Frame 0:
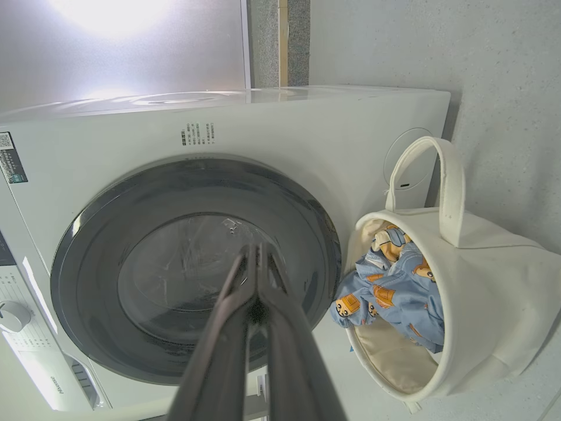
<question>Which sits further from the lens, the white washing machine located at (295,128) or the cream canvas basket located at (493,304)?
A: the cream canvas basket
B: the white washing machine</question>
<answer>B</answer>
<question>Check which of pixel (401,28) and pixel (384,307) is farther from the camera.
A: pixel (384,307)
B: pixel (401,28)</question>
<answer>B</answer>
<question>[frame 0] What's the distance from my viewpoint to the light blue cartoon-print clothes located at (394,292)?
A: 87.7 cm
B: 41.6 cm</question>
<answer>B</answer>
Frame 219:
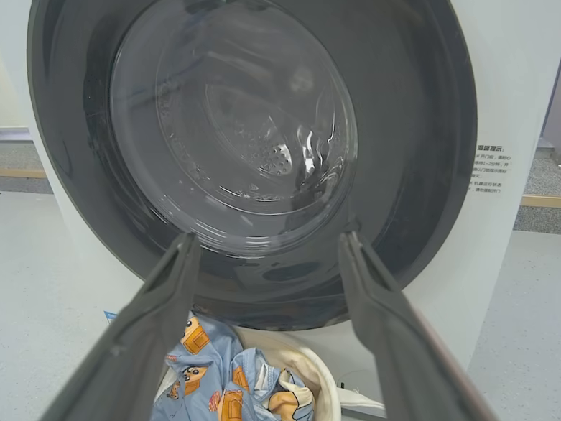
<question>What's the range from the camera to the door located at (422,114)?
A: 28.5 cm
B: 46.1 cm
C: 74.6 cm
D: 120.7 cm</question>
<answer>A</answer>
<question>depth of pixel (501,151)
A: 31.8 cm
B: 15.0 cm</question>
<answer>A</answer>
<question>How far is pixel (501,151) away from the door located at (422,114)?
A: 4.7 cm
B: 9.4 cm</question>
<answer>B</answer>
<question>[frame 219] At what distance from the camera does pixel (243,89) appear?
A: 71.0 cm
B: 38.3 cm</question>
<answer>B</answer>
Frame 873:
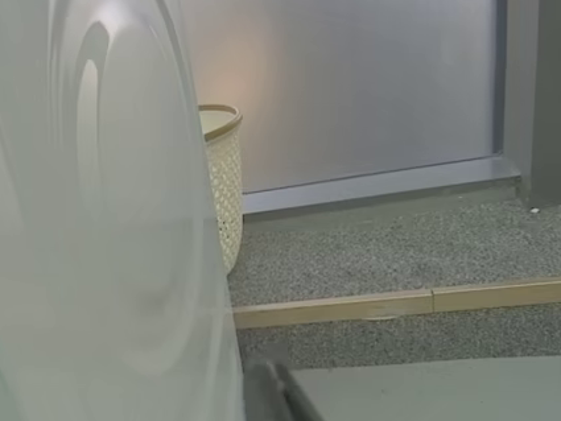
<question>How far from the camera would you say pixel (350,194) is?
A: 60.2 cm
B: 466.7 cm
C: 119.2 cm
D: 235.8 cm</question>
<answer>C</answer>
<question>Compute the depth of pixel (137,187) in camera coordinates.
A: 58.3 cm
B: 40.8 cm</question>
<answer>B</answer>
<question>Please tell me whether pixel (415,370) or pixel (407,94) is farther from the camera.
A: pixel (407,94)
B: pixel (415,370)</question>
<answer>A</answer>
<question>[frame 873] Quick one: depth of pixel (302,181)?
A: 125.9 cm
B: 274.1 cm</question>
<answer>A</answer>
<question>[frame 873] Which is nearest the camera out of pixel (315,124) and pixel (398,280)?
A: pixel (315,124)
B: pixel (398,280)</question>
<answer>B</answer>
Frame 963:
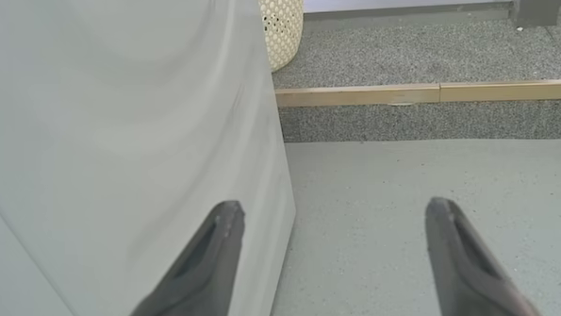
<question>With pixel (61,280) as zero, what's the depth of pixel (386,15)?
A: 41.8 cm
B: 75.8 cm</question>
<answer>B</answer>
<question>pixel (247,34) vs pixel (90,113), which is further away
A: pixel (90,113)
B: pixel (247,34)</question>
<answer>B</answer>
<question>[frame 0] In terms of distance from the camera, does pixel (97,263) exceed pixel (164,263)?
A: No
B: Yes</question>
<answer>A</answer>
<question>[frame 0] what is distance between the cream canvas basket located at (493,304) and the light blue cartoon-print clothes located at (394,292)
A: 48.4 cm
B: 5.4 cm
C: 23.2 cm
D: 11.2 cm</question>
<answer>D</answer>
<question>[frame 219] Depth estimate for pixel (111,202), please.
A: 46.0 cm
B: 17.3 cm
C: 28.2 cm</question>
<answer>A</answer>
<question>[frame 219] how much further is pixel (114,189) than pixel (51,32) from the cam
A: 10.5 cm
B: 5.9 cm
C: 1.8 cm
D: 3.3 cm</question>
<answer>A</answer>
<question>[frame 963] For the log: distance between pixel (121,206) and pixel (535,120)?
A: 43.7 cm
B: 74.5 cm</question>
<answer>B</answer>
